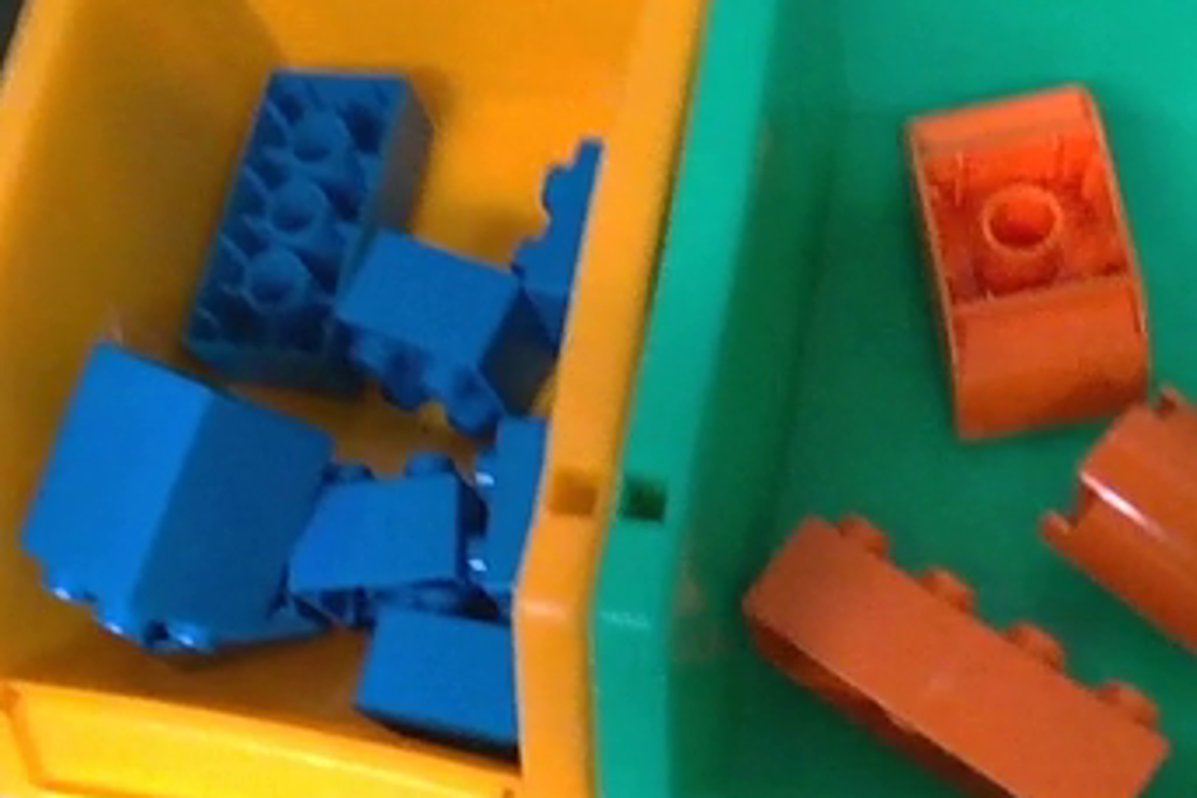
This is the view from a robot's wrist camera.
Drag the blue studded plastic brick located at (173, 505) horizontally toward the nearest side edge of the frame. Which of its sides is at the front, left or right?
Left

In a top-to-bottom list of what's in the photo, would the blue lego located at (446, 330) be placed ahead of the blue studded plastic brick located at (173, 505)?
Yes

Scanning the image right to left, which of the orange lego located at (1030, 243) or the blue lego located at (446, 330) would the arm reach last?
The blue lego

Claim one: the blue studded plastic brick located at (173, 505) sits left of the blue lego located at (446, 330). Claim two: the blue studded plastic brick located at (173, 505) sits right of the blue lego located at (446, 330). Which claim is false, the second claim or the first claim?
The second claim

